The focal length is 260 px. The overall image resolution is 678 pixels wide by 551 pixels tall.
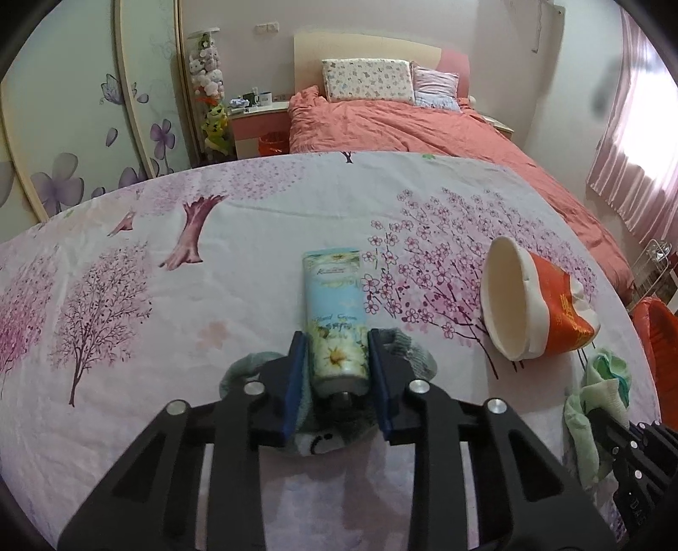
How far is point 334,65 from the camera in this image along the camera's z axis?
135.3 centimetres

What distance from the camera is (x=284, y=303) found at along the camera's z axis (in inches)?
5.96

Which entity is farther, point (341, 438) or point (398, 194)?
point (398, 194)

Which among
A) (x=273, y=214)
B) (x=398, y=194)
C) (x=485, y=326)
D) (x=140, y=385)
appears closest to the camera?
(x=140, y=385)

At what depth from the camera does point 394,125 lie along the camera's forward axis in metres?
1.19

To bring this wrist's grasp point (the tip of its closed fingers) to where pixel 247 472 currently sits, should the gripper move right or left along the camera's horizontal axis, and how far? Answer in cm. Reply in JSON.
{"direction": "left", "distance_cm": 2.1}

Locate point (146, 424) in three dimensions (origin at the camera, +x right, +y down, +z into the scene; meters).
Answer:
(-0.102, 0.078, 0.094)

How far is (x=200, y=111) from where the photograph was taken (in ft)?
4.83

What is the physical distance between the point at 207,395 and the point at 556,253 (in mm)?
310

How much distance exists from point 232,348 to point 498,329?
0.15 meters

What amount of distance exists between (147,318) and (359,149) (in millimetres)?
948

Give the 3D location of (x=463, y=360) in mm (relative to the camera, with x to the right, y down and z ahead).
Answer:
(71, 47, 129)

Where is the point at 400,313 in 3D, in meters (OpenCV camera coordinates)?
(0.037, 0.021, 0.150)

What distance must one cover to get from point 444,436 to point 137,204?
0.33 metres

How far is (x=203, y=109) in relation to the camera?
1.46m

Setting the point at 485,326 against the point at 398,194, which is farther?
the point at 398,194

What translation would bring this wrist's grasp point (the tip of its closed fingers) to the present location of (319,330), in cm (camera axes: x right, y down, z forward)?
(-0.8, -1.1, -1.7)

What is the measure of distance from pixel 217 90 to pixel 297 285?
6.470ft

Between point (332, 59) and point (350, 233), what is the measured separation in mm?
1919

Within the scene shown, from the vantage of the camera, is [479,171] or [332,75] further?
[332,75]

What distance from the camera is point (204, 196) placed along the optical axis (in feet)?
0.75

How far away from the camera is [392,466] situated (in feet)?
0.31

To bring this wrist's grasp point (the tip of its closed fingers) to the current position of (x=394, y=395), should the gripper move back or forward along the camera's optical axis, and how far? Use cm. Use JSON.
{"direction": "back", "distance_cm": 5.5}

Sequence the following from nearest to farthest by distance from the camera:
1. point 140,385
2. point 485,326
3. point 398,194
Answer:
point 140,385 < point 485,326 < point 398,194

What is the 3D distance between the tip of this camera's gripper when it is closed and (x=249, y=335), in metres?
0.05

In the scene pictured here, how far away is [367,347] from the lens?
0.359 feet

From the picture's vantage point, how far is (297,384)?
87 millimetres
